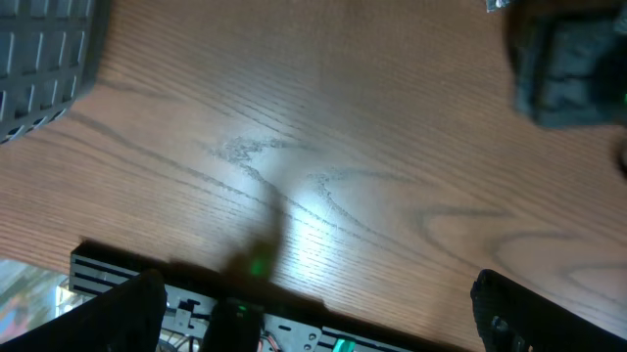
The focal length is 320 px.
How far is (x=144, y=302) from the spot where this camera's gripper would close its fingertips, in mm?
47

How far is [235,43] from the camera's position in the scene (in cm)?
28.7

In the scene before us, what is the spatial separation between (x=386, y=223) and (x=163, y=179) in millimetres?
249

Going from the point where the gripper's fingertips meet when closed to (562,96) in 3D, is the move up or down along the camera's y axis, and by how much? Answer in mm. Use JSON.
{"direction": "up", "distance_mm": 84}

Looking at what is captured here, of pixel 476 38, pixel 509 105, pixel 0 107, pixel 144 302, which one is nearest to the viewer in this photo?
pixel 144 302

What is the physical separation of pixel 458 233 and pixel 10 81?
402 mm

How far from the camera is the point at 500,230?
355mm

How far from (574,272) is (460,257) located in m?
0.14

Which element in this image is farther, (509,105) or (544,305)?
(509,105)

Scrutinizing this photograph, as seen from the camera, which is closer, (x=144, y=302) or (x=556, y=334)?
(x=556, y=334)

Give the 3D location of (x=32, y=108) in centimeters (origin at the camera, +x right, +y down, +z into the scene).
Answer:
(-19.6, -4.8, 21.8)

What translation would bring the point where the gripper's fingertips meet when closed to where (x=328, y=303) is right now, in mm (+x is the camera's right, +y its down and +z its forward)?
(18, 128, 308)

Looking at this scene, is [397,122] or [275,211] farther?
[275,211]

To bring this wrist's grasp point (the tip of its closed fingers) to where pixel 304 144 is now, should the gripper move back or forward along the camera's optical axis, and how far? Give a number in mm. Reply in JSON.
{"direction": "forward", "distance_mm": 227}

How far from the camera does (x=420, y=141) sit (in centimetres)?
31.8

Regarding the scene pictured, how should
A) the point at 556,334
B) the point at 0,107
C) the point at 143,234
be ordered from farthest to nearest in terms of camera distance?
the point at 143,234 > the point at 0,107 > the point at 556,334

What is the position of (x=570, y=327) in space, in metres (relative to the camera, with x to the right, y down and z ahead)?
(0.051, 0.030, 0.063)

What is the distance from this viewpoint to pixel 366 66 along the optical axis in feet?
0.96

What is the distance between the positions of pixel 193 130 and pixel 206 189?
6.5 cm

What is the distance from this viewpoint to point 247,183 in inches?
13.41

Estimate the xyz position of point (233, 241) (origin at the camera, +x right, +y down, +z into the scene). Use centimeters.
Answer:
(-9.5, 7.5, 37.0)

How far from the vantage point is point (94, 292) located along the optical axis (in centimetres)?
38.3

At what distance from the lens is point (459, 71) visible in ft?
0.95

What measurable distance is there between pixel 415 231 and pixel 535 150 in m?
0.15

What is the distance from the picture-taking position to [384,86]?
29.8cm

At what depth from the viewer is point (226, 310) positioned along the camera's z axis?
37.2 cm

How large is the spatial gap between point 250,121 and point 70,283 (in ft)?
0.99
